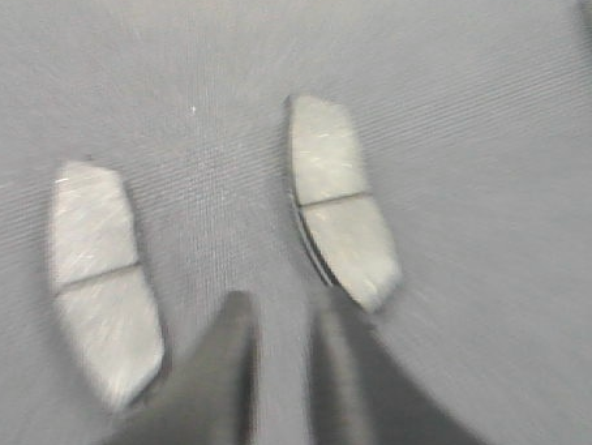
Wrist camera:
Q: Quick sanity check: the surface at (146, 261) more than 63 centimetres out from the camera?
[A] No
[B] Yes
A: [A] No
